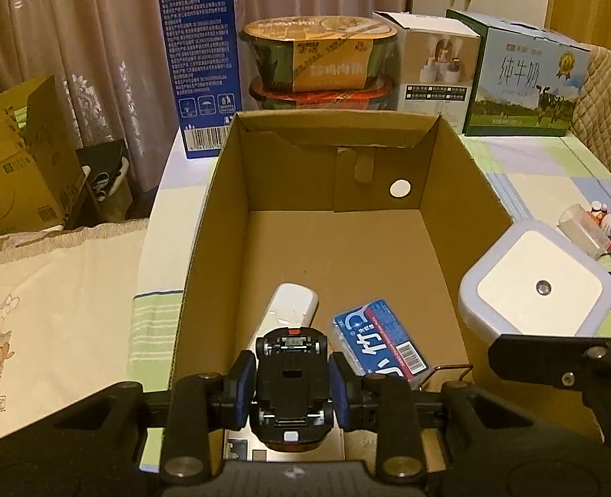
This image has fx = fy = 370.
Q: Estimate the distance that separates the spot at (x=212, y=46) and the spot at (x=12, y=67). (in cm) Round it. Return JSON.
A: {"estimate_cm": 148}
Q: Estimate the distance that separates the spot at (x=377, y=231) and the spot at (x=162, y=1). (in cm) Round it. Return JSON.
A: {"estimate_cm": 37}
Q: Estimate the distance that separates the spot at (x=452, y=35) and the spot at (x=468, y=121). (in cm) Round it. Return JSON.
A: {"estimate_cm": 16}
Q: I need to know which is nearer the camera, the spot at (x=569, y=137) or the spot at (x=12, y=67). Return JSON.
A: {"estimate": "spot at (x=569, y=137)"}
Q: Camera-to-spot at (x=468, y=121) range in cm? Round it. Return JSON.
A: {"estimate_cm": 56}
